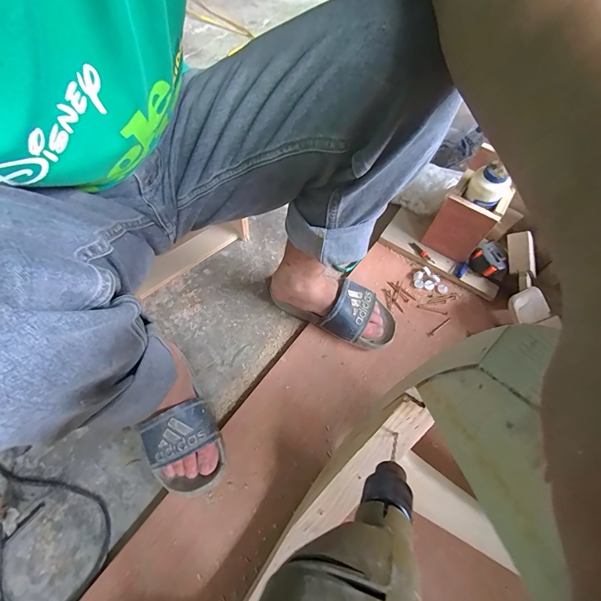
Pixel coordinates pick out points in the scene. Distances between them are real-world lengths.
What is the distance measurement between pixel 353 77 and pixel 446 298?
0.536 metres

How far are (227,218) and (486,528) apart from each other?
509mm

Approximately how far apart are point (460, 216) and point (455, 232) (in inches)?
1.17

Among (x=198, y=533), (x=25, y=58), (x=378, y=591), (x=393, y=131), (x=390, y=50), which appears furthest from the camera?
(x=198, y=533)

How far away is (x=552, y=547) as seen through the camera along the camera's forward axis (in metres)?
0.102

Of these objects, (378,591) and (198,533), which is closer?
(378,591)

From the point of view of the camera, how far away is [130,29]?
182 mm

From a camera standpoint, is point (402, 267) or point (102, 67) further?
point (402, 267)

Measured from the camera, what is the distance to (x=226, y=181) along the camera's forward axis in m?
0.369

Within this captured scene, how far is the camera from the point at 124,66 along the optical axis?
0.196 m

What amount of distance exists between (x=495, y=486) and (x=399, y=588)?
0.091 meters

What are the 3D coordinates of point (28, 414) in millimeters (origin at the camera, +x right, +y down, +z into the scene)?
(-131, 55, 155)

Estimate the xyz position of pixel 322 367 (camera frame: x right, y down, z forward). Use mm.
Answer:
(39, 119, 577)

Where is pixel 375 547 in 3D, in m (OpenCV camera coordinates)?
(0.046, 0.150, 0.197)

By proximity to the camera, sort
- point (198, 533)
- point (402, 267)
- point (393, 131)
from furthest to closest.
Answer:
point (402, 267), point (198, 533), point (393, 131)

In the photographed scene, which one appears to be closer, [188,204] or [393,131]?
[393,131]

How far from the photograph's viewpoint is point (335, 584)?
171 mm

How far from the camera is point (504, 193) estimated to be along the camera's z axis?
1.914 ft

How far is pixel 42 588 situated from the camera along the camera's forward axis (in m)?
0.424

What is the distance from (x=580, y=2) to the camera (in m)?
0.114

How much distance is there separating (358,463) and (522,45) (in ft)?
1.241

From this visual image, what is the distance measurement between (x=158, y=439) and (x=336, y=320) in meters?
0.333

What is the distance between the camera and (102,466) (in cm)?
49.5
